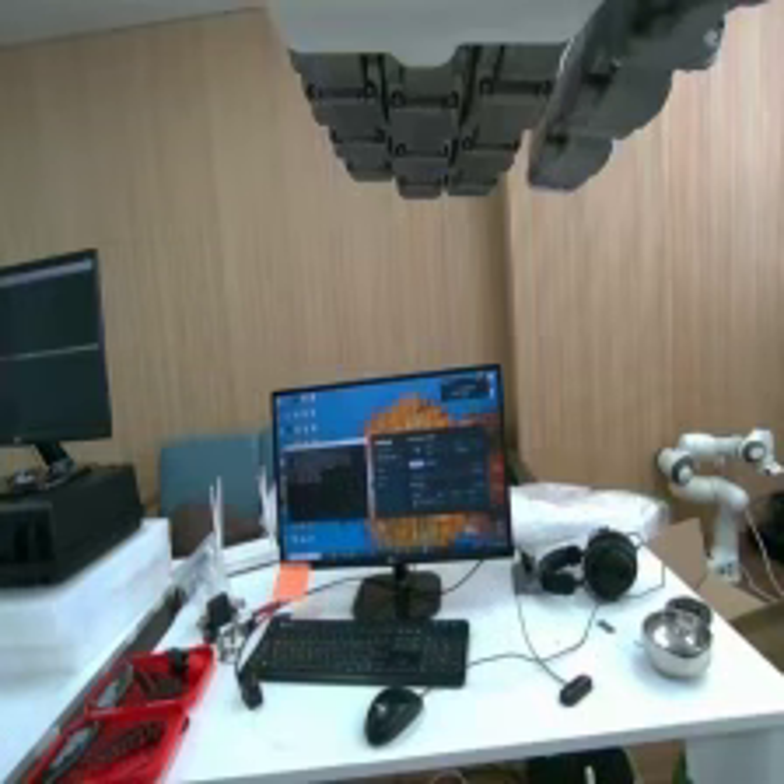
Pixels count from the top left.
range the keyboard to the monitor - 29.2 cm
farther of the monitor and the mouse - The monitor
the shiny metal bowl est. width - 10.7 cm
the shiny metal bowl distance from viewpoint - 80.8 cm
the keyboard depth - 95.7 cm
